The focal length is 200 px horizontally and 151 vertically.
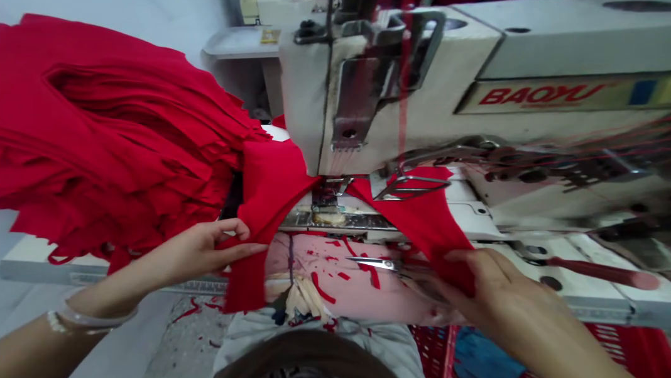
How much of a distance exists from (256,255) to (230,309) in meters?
0.07

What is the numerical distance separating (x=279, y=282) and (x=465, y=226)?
255 mm

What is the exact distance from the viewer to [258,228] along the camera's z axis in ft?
0.74

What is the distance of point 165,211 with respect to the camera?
252mm

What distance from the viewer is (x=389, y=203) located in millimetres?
258

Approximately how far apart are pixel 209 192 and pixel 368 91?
0.34 m

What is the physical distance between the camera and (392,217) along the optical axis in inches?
10.19

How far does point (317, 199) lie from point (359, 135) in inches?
6.49

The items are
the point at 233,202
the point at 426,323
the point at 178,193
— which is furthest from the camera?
the point at 233,202

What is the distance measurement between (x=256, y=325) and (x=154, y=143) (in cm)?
46.3

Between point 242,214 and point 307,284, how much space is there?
0.16 meters

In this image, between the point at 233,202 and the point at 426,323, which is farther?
the point at 233,202

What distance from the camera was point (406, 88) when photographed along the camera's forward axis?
0.10 metres

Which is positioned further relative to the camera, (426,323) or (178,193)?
(426,323)

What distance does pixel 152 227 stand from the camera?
0.25 meters

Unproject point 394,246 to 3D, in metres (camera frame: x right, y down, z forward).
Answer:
(0.088, 0.120, 0.336)

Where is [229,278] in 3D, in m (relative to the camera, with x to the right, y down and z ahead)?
(-0.110, 0.124, 0.183)

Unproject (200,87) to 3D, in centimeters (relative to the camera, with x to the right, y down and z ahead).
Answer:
(-20.9, -21.0, 26.8)

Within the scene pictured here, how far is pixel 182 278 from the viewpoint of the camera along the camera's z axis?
156 mm

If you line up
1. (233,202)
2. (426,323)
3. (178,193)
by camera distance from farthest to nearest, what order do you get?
1. (233,202)
2. (426,323)
3. (178,193)

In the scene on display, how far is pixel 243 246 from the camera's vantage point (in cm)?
20.5

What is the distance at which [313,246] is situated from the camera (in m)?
0.31
